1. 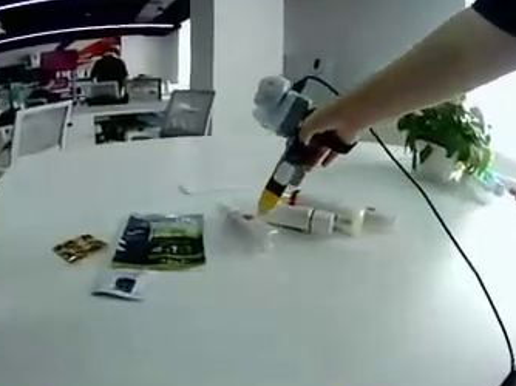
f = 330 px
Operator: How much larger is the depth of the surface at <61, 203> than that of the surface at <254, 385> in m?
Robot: 0.309 metres
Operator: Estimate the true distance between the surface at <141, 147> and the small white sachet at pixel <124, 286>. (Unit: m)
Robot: 0.762 metres
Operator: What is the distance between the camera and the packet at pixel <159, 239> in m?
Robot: 0.431 metres
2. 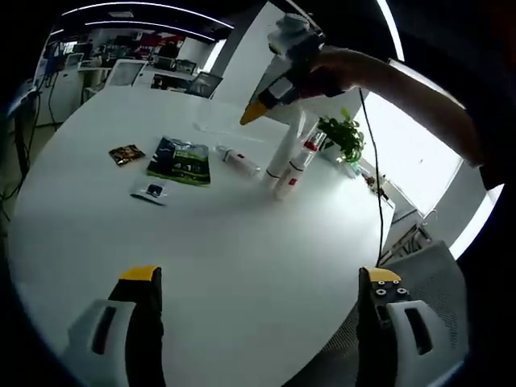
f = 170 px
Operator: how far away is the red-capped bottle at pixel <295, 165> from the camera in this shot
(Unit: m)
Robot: 0.320 metres
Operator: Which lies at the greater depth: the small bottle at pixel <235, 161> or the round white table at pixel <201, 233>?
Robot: the small bottle
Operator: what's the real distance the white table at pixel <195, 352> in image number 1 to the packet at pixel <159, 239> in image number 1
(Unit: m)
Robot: 0.209 metres
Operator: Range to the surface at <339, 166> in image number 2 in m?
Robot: 1.043 metres
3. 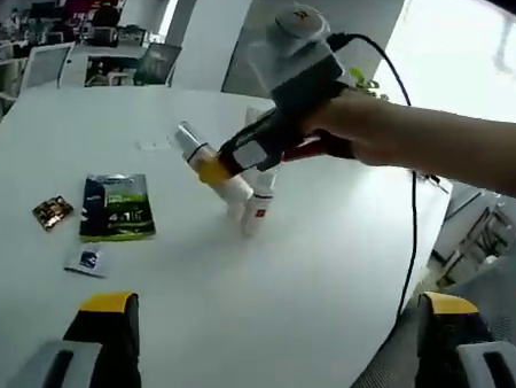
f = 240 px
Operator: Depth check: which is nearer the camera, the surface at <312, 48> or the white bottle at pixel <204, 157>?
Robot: the surface at <312, 48>
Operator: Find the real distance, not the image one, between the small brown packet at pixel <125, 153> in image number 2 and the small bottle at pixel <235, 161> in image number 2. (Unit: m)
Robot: 0.240 metres
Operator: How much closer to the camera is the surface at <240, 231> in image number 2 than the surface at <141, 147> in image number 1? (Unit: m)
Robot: 0.764 metres
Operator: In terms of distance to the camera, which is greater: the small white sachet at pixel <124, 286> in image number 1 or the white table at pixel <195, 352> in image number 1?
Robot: the small white sachet
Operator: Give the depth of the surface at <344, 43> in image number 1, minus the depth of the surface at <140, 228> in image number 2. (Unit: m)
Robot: 3.005 metres
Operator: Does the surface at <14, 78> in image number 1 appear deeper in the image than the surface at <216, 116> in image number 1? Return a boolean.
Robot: true
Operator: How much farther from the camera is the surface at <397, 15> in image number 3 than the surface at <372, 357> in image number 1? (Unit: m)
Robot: 1.495 metres
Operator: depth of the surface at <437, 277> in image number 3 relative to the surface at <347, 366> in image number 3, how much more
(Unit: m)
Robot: 1.369 metres
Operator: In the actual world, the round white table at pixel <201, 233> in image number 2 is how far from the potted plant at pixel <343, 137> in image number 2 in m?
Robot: 1.034 metres
